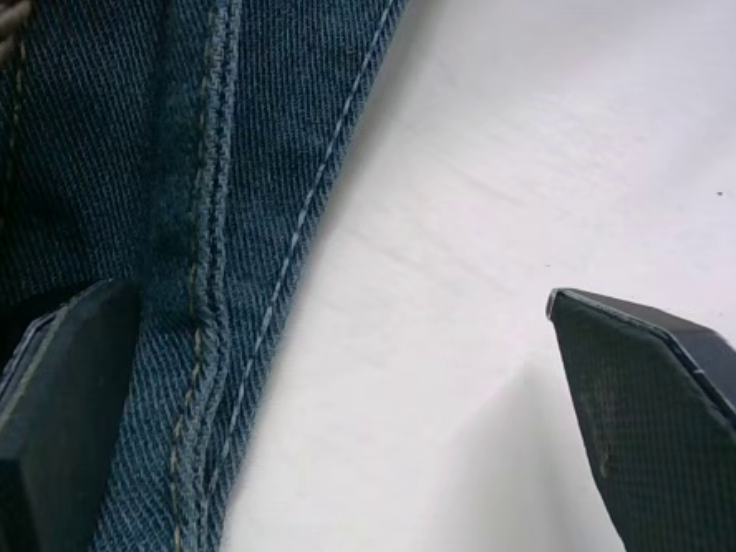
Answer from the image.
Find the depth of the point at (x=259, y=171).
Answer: 10.6 centimeters
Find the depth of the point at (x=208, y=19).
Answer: 9.8 centimeters
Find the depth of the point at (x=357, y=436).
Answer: 10.8 centimeters
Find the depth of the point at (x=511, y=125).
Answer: 14.9 centimeters
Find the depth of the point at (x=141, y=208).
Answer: 9.6 centimeters
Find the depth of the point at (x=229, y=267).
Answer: 10.1 centimeters
